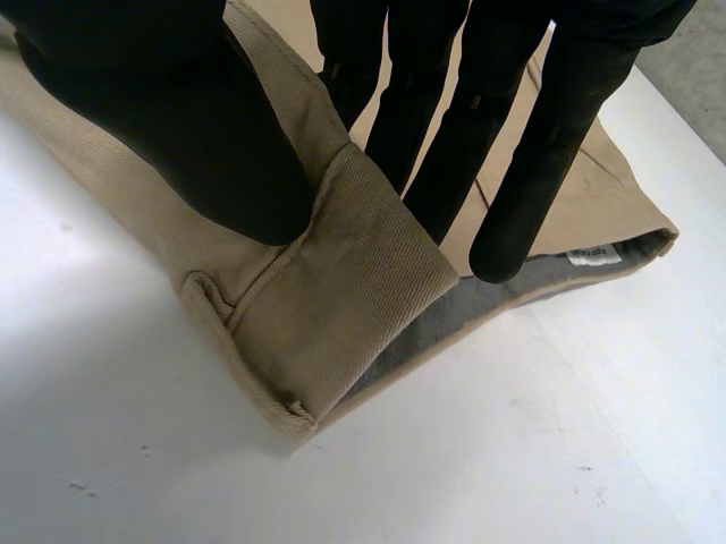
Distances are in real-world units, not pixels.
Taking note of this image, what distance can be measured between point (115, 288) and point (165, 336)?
2.2cm

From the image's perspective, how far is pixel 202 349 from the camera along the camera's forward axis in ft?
0.478

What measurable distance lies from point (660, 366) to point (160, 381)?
274 millimetres

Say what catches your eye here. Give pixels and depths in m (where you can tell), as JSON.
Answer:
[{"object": "shorts", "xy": [339, 272]}, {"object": "small white label", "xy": [592, 255], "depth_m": 0.284}]

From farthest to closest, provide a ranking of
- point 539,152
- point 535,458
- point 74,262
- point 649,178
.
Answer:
point 649,178 > point 535,458 > point 74,262 > point 539,152

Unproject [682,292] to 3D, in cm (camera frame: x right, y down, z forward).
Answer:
(23.8, 1.8, 32.6)

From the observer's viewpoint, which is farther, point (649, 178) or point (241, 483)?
point (649, 178)

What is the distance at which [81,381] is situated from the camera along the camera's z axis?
4.94 inches

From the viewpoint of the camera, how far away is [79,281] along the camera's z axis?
139 mm

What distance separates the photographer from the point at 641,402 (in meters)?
0.239

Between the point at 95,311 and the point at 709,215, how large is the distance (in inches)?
21.02

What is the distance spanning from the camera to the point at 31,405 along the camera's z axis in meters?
0.118

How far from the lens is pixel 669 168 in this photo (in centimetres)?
45.7

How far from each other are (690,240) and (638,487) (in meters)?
0.269

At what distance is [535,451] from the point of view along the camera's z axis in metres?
0.189

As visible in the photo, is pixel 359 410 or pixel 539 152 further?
pixel 359 410

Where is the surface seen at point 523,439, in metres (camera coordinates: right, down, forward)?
(0.070, 0.073, 0.189)

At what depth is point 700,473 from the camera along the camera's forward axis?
23.3cm
